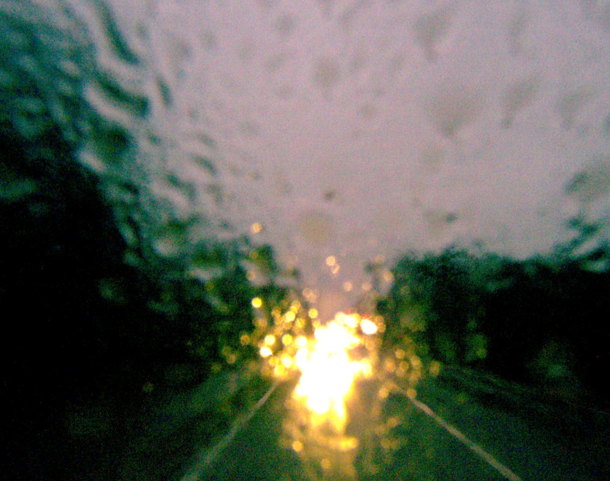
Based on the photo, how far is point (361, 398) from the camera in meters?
10.2

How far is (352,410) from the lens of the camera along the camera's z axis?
28.4ft

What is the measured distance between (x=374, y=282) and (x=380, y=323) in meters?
5.77

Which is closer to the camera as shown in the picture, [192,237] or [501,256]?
[192,237]

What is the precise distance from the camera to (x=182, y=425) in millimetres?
8566

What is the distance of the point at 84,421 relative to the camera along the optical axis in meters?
9.65

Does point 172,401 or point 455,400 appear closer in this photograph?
point 455,400

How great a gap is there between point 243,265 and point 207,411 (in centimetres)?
6982

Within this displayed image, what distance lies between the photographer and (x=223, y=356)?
31202mm

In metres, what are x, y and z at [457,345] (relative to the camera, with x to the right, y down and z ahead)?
(10.98, 7.42, 30.37)

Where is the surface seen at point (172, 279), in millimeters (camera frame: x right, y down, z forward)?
(-8491, 2587, 28761)

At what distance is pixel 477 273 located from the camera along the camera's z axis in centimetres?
5982

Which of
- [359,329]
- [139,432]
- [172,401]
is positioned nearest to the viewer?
[139,432]

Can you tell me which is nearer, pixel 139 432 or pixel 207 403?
pixel 139 432

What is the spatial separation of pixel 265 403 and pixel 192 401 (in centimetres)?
282

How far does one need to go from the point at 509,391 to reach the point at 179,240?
73.7 feet

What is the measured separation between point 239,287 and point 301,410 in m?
67.6

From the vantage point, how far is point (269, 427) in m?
7.35

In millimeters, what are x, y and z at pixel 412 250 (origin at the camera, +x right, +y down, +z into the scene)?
(17754, 1757, 73271)

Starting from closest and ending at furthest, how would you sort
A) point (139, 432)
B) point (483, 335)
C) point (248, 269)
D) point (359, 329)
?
point (139, 432)
point (483, 335)
point (359, 329)
point (248, 269)

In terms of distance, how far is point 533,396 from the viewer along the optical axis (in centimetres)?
1099

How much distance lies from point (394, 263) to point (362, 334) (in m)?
22.9

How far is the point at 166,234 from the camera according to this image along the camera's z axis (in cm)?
2993
